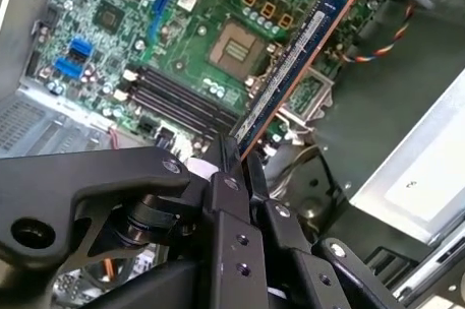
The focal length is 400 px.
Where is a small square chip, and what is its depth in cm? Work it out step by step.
Location: (109, 16)
Edge pixels: (96, 11), (120, 23)
Apparent size = sqrt((120 - 96)^2 + (23 - 11)^2) = 27 px
Real size: about 2.2 cm
Distance from the camera = focal length * real size / apparent size = 400 * 2.2 / 27 = 32.6 cm
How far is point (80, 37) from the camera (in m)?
0.354
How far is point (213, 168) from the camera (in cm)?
13.1
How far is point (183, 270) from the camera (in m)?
0.083
